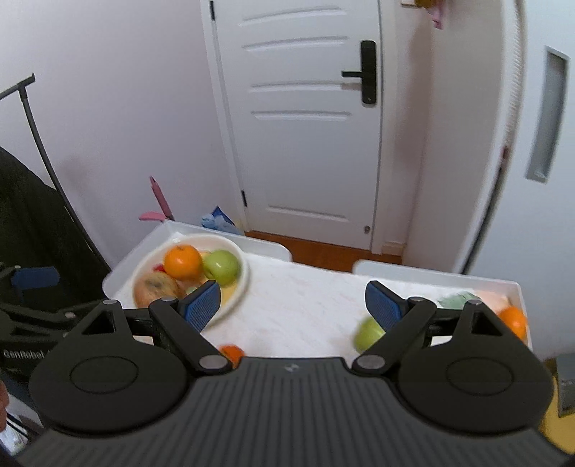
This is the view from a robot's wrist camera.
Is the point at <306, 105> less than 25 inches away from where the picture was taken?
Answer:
no
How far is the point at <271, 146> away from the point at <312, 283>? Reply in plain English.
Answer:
Measured point to point, the point at <271, 146> and the point at <312, 283> are 40.9 inches apart.
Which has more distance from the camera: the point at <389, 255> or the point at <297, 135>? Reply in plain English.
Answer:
Of the point at <297, 135> and the point at <389, 255>, the one sitting further away is the point at <389, 255>.
